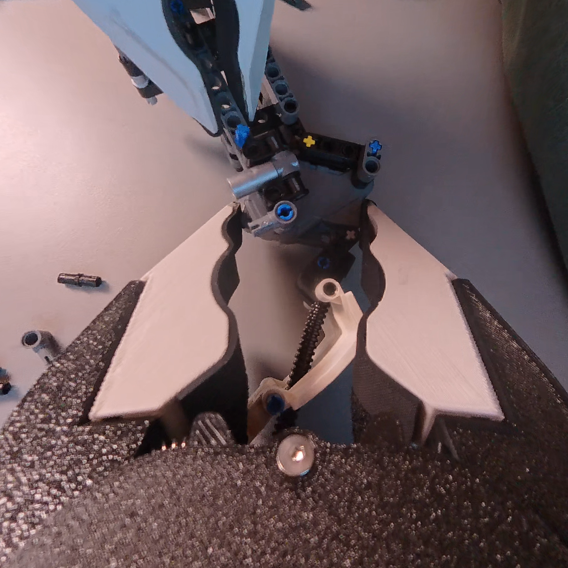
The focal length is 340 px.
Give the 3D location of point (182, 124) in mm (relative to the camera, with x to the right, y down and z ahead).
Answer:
(-55, -87, 177)

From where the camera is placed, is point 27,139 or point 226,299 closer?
point 226,299

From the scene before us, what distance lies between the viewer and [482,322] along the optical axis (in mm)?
80

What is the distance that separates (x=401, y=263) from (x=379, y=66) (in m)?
0.165

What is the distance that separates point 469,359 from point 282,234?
78 mm

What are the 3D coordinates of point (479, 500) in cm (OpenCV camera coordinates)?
(2.8, 3.0, 5.0)

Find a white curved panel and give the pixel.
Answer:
[334,341]

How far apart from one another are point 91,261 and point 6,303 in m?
0.036

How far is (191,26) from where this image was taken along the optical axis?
112 millimetres

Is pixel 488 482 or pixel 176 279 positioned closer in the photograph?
pixel 488 482

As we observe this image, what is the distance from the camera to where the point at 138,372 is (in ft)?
0.241

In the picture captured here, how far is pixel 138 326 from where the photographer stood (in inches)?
3.28

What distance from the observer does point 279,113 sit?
0.123m

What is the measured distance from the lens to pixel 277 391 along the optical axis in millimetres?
111

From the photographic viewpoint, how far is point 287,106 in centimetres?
12.4

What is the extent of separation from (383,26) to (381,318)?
21.9 centimetres

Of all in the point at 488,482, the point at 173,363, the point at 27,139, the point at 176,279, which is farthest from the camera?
the point at 27,139

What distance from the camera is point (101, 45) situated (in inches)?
7.15
